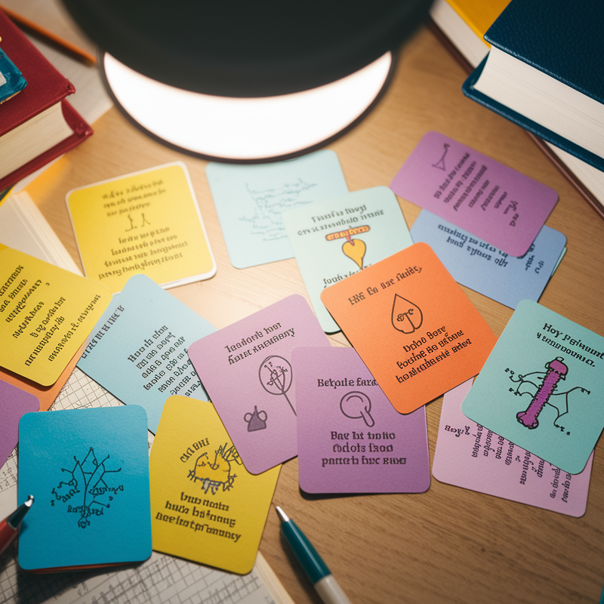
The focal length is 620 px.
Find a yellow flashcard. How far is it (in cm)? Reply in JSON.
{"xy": [204, 489], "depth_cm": 31.8}
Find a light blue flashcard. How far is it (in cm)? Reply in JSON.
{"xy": [550, 386], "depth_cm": 33.0}
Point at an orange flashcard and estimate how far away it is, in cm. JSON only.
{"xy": [410, 327], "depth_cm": 34.2}
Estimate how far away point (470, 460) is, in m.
0.322
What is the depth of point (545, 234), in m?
0.361
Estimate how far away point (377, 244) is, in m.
0.362
